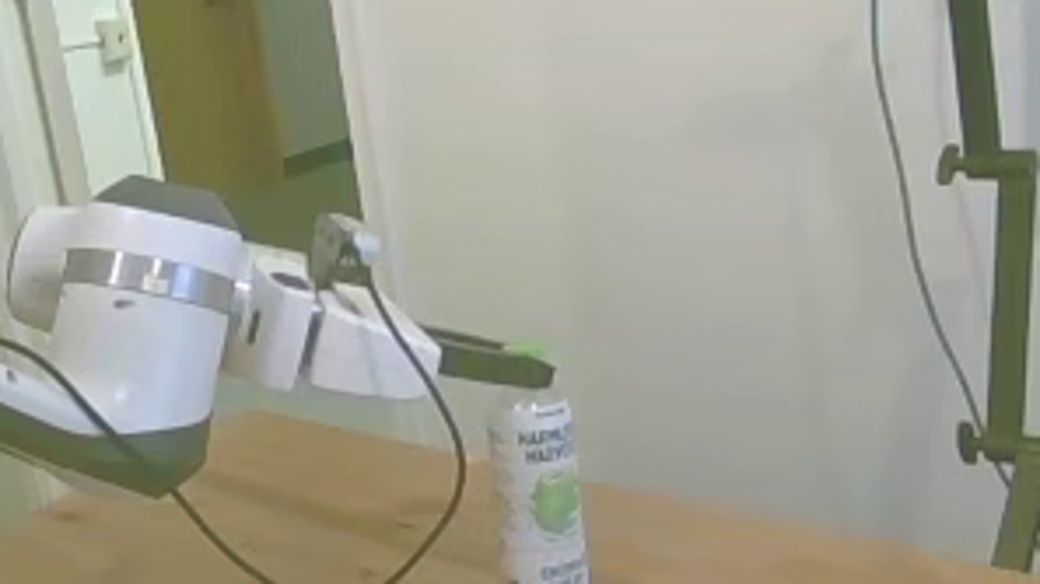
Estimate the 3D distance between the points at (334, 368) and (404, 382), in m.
0.043
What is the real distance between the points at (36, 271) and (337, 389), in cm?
19.1
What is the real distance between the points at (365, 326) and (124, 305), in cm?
14.6
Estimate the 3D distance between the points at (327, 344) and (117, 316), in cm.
13.2
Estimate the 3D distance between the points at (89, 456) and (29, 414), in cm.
4.6
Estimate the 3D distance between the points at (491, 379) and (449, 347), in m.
0.039
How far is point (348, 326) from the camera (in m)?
0.818
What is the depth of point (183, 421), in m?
0.755
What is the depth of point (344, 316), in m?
0.820
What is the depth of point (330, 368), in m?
0.821
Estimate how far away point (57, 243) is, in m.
0.801
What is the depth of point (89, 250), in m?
0.762
